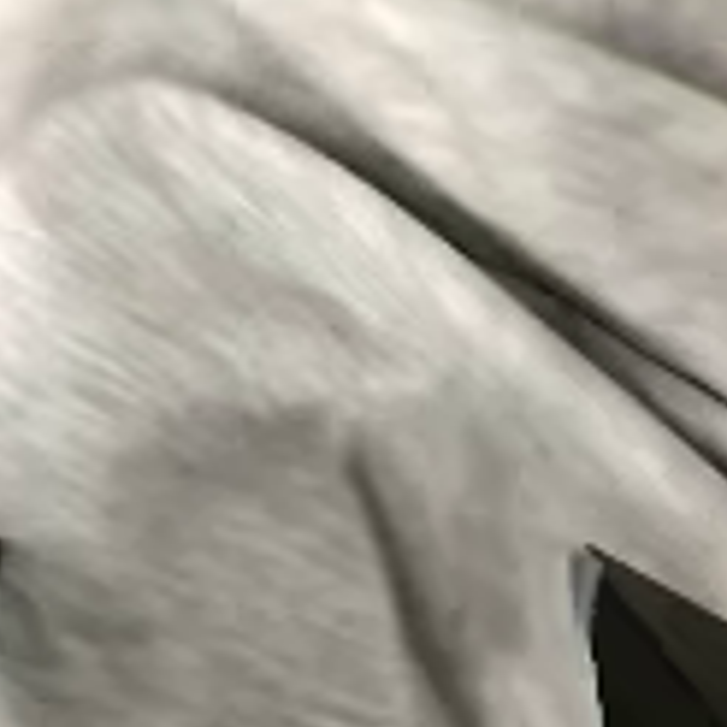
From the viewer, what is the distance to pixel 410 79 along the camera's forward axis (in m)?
0.144

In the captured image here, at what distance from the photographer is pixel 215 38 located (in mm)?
145

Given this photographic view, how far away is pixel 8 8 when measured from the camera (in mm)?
144

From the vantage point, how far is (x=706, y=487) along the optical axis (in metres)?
0.146

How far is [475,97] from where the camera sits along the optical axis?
0.143 meters

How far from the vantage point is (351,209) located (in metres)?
0.143

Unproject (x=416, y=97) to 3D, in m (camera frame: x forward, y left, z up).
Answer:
(0.144, -0.005, 0.027)

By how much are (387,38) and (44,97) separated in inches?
1.41

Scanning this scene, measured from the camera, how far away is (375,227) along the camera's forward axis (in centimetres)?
14.4

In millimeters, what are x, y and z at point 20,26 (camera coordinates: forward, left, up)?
(144, 35, 35)

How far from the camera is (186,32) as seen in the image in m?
0.145

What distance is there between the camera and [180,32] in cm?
14.5

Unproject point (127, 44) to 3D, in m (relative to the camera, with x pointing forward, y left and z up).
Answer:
(0.145, 0.024, 0.033)
